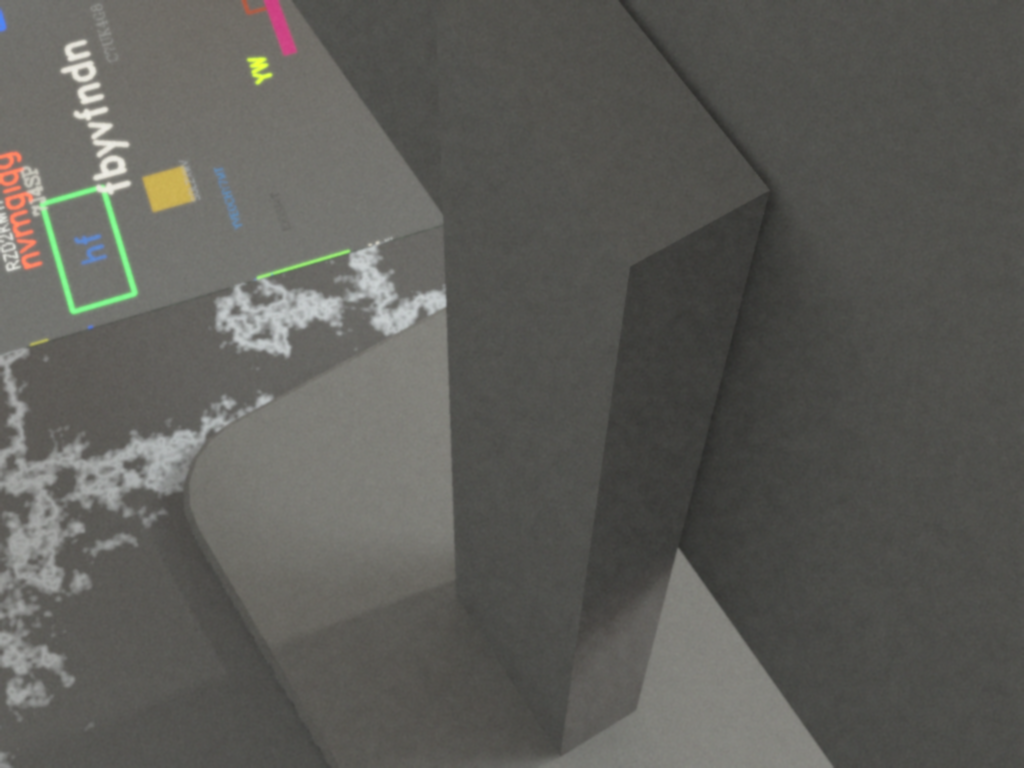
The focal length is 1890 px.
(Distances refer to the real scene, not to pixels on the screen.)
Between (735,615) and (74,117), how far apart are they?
45.98 inches

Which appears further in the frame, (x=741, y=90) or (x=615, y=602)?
(x=615, y=602)

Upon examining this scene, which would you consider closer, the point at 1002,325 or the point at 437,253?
the point at 1002,325

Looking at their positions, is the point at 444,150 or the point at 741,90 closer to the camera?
the point at 741,90

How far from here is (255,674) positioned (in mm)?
537

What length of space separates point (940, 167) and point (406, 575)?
325 millimetres

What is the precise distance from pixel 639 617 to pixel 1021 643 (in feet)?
0.54

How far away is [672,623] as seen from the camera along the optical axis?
0.54m

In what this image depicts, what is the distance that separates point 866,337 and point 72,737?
1.054 ft

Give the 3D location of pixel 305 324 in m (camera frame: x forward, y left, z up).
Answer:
(0.587, 0.064, 0.018)

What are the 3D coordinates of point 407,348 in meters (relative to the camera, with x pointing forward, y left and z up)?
(0.573, 0.032, 0.011)

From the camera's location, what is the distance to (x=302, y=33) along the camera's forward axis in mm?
1515

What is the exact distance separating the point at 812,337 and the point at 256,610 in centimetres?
27.5

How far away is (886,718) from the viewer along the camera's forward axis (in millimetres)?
354

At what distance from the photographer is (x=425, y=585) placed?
0.54 meters

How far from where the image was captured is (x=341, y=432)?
0.56 meters

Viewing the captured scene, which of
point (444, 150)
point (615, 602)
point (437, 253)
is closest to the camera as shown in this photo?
point (444, 150)

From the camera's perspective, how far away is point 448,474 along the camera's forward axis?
0.56 m

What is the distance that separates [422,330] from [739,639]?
0.439 feet

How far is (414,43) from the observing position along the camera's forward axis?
408 mm

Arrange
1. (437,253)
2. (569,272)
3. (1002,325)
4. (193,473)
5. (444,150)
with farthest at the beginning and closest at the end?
(437,253), (193,473), (444,150), (569,272), (1002,325)

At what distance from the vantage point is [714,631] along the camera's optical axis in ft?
1.75

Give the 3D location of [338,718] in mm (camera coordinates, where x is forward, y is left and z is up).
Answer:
(522, 48, -92)
